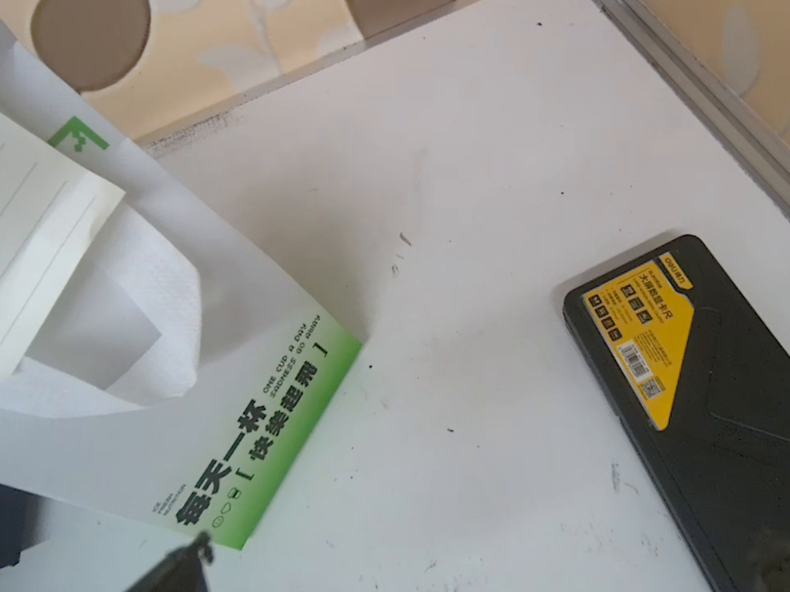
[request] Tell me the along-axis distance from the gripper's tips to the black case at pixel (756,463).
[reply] About 13.2 cm, forward only.
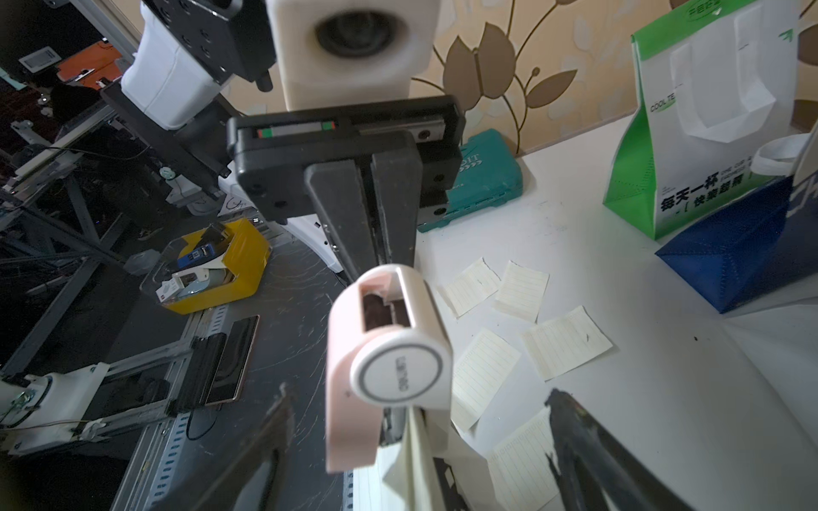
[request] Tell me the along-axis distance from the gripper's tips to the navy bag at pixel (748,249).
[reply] About 22.9 cm, forward only.
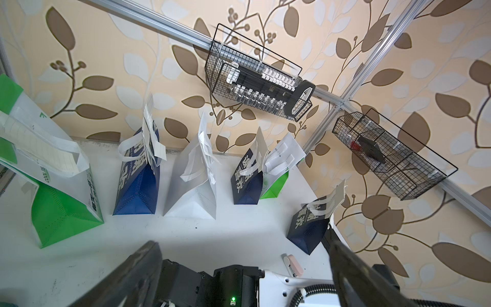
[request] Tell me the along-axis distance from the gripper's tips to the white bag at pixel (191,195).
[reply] About 33.2 cm, forward only.
